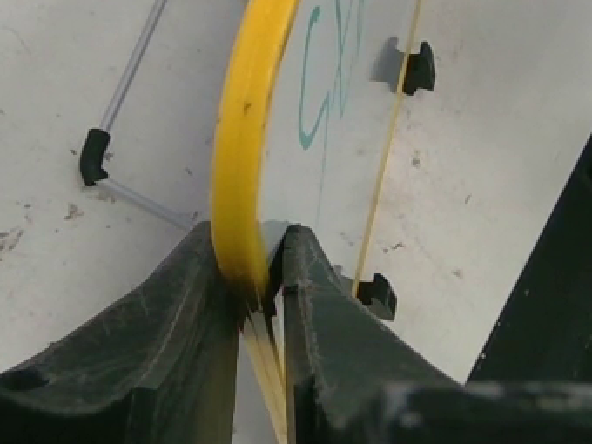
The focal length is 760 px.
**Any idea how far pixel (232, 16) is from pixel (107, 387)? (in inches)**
14.4

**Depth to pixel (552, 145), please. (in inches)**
20.7

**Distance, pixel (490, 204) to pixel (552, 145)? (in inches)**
3.4

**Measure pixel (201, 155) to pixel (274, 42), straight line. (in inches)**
10.9

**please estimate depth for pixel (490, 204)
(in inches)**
18.8

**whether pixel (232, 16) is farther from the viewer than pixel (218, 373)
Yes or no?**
Yes

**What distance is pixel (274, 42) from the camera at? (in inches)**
4.3

